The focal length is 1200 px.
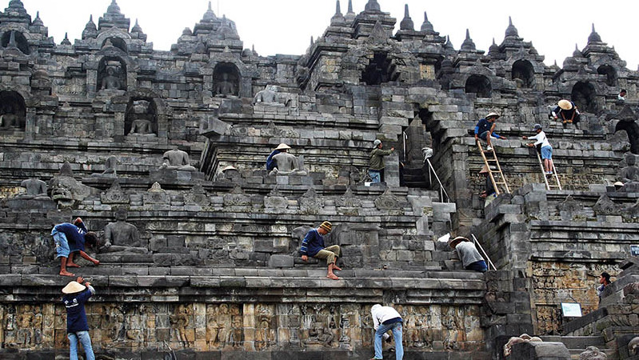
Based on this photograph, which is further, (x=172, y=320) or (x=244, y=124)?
(x=244, y=124)

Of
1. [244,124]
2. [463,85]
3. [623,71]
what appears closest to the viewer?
[244,124]

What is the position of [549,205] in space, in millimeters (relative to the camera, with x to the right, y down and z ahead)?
(6490, 712, 33906)

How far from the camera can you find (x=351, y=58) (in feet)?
152

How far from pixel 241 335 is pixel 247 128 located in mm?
13512

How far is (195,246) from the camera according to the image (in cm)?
3209

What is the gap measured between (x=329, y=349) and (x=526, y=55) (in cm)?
3245

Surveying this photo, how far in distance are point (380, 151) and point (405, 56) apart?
1079cm

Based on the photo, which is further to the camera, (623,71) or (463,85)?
(623,71)

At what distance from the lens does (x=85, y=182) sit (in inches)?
1361

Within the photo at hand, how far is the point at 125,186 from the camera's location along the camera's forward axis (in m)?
34.5

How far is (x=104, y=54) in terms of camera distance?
49.6m

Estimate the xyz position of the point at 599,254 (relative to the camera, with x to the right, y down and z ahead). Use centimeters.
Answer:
(776, 205, 3325)

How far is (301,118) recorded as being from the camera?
39.8 metres

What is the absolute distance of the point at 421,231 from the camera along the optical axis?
33531 mm

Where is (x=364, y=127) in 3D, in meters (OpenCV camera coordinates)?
(1.50, -1.76, 40.25)

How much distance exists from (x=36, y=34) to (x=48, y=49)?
2391 millimetres

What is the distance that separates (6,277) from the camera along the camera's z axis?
84.0 ft

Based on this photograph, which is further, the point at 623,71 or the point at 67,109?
the point at 623,71

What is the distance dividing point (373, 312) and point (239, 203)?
8.26 meters

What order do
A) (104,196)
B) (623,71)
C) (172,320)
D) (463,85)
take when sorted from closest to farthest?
(172,320) < (104,196) < (463,85) < (623,71)

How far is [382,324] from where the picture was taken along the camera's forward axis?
2569 cm

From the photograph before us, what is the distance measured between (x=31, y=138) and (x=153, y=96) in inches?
184
